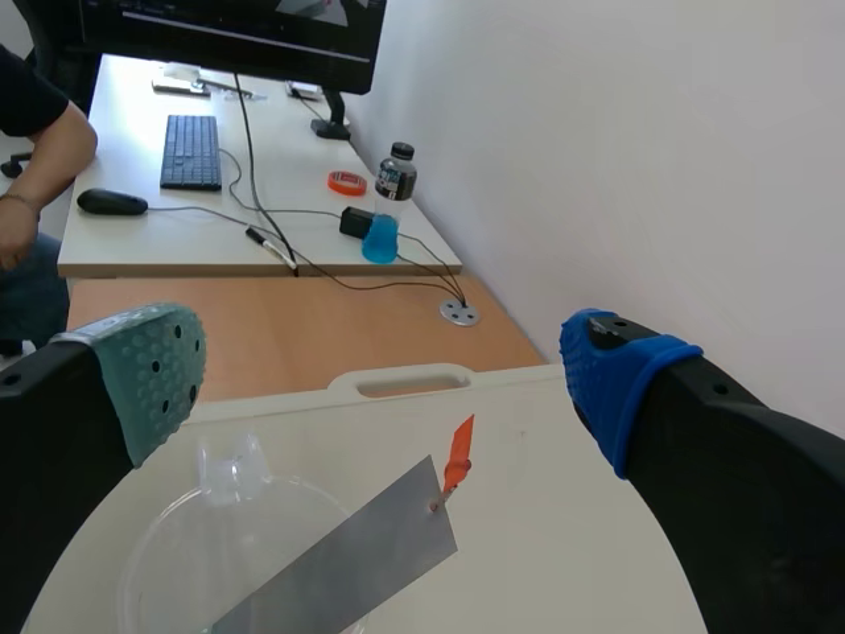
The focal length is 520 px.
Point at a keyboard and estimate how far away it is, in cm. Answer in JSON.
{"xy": [192, 149], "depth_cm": 112.7}
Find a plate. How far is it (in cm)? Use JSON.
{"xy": [218, 555], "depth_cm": 27.6}
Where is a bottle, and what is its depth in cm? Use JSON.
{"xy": [386, 200], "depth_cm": 91.1}
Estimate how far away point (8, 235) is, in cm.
82.8
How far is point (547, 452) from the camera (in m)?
0.405
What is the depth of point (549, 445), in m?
0.411
